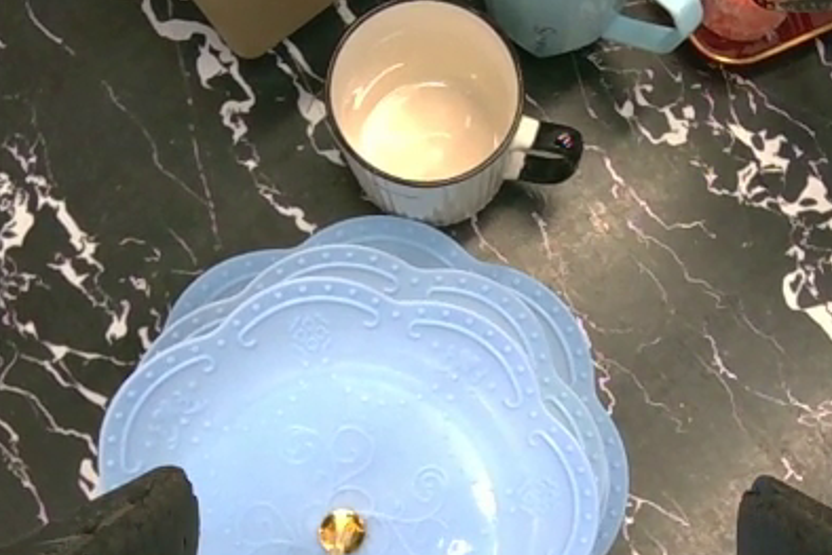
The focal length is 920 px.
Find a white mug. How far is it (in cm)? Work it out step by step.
Pixel: (436, 134)
Edge pixels: (360, 180), (514, 58)
Apparent size = sqrt((514 - 360)^2 + (180 - 58)^2) = 196 px
Physical size: about 8.8 cm
Distance from the camera = focal length * physical size / apparent size = 920 * 8.8 / 196 = 41.3 cm
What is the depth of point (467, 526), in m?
0.286
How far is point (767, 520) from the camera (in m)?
0.131
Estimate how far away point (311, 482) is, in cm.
28.3
